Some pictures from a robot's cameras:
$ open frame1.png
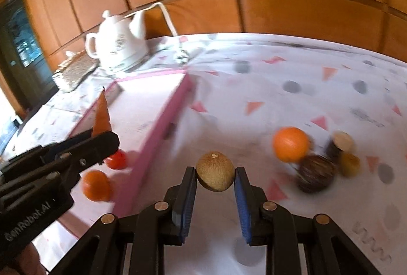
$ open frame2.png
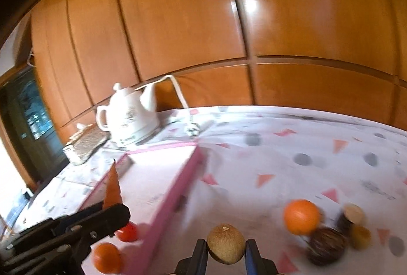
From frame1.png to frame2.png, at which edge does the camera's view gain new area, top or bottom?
top
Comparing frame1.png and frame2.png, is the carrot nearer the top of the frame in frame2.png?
no
